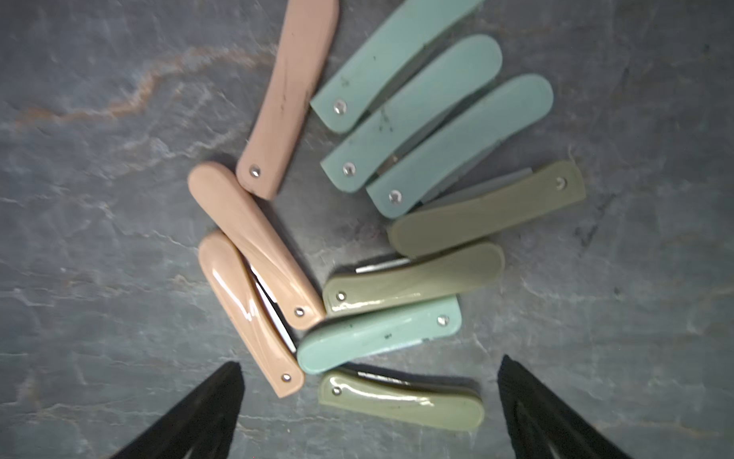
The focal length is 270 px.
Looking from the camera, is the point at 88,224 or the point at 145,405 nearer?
the point at 88,224

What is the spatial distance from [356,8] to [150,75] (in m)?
0.108

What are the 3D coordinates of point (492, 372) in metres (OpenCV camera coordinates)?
(0.077, 0.082, 0.166)

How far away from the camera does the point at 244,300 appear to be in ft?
0.484

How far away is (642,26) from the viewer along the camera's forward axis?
126mm

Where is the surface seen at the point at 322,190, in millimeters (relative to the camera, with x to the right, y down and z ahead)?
(-24, -20, 145)

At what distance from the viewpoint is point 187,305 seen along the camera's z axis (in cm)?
16.0

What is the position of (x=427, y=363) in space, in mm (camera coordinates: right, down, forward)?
(37, 77, 166)

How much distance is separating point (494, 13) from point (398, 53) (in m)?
0.051

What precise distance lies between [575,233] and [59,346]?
0.314 metres

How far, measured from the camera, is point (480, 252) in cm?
14.2

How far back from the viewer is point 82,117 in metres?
0.140

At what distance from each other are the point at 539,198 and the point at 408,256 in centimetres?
7.2

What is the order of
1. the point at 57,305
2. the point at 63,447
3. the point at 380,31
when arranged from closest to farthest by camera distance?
the point at 380,31
the point at 57,305
the point at 63,447

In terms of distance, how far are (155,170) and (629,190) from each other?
0.835ft

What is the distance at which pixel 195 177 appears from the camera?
0.135 meters

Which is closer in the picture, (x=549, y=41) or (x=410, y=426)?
(x=549, y=41)

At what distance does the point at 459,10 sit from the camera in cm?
11.8

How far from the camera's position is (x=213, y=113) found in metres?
0.138

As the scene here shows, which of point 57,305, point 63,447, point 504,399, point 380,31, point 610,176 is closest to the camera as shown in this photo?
point 504,399

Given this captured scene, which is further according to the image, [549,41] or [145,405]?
[145,405]

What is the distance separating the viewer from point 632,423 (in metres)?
0.172

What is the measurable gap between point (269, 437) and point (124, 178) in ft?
0.562
